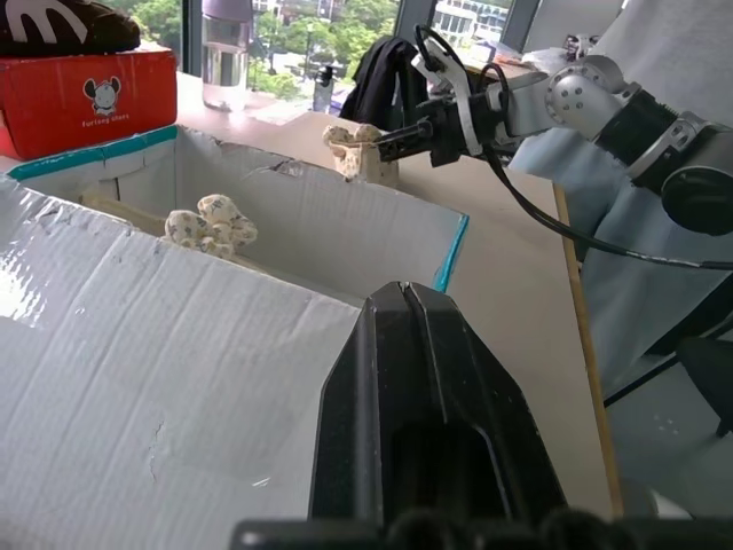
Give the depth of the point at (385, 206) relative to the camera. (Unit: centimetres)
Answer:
Approx. 28.7 cm.
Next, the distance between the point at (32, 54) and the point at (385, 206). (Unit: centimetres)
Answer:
Approx. 35.6 cm.
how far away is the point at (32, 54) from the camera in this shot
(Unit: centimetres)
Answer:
Approx. 39.3 cm.
